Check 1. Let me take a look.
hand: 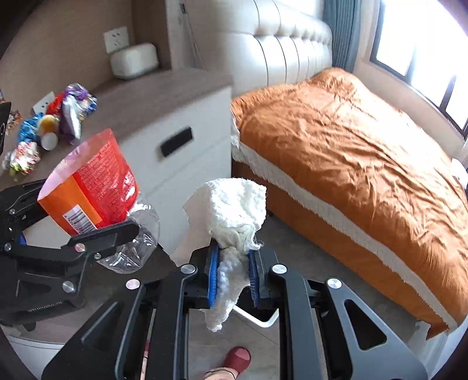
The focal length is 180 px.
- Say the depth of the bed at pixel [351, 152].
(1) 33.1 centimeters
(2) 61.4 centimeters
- (2) 61.4 centimeters
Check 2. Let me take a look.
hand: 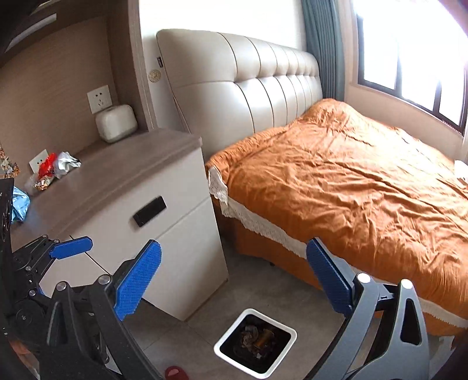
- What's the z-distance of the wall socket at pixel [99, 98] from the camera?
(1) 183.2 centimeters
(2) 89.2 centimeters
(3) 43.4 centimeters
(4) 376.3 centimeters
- (3) 43.4 centimeters
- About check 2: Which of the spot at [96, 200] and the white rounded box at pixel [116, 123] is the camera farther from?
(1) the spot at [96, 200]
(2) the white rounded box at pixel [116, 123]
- (2) the white rounded box at pixel [116, 123]
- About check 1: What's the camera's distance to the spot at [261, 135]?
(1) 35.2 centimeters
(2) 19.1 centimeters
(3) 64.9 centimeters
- (3) 64.9 centimeters
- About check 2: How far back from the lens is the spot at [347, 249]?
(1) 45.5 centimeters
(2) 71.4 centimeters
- (1) 45.5 centimeters
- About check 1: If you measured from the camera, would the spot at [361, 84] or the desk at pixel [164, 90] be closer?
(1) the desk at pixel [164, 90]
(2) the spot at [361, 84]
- (1) the desk at pixel [164, 90]
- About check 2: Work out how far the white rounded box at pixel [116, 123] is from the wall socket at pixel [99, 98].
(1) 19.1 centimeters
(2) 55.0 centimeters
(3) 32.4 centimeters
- (1) 19.1 centimeters
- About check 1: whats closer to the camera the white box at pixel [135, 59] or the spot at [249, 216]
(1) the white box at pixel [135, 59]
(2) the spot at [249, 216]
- (2) the spot at [249, 216]
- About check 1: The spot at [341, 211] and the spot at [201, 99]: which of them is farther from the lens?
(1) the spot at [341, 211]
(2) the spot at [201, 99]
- (1) the spot at [341, 211]
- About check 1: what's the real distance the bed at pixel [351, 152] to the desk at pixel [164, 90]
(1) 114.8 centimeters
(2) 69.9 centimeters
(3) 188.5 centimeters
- (2) 69.9 centimeters
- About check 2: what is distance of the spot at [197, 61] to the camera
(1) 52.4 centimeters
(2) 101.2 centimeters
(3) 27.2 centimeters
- (1) 52.4 centimeters
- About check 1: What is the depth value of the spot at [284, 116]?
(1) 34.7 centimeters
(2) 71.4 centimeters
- (2) 71.4 centimeters
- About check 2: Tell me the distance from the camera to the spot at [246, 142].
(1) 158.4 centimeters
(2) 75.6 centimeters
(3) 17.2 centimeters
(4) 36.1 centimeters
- (2) 75.6 centimeters
